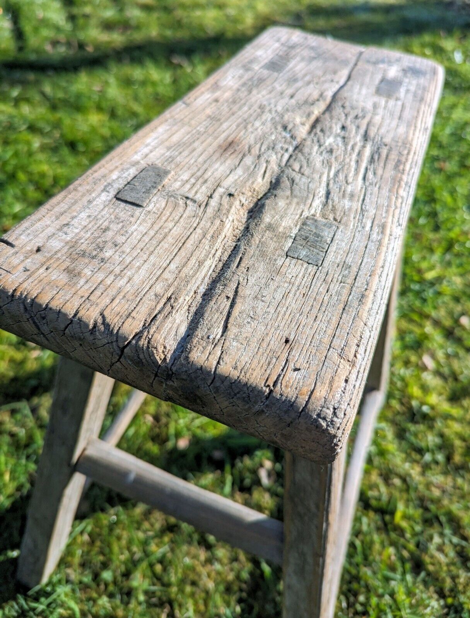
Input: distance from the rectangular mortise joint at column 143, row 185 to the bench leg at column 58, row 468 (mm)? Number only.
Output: 227
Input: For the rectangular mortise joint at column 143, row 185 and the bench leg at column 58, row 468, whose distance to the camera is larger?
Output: bench leg
